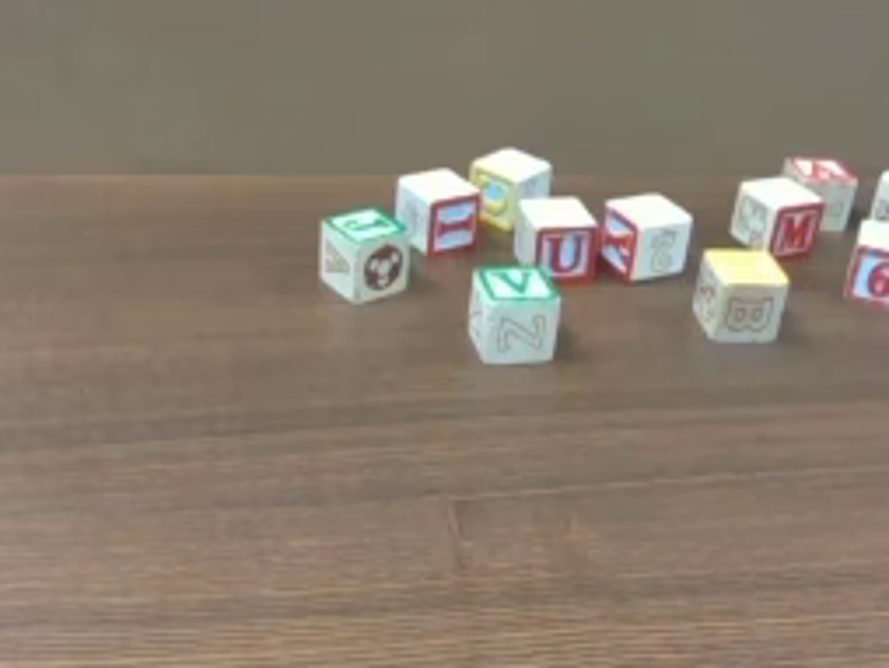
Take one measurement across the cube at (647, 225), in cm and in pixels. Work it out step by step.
Actual size ≈ 4.4 cm
Edge pixels: (638, 283), (653, 193)
Apparent size = √((653 - 638)² + (283 - 193)²) = 91 px
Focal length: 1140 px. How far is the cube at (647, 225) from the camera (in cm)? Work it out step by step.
Distance = focal length · actual size / apparent size = 1140 · 4.4 / 91 = 55.1 cm
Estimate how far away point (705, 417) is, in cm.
44.5
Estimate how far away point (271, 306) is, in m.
0.502
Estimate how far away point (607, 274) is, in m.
0.545
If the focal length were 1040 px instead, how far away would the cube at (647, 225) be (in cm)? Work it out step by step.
Distance = focal length · actual size / apparent size = 1040 · 4.4 / 91 = 50.3 cm
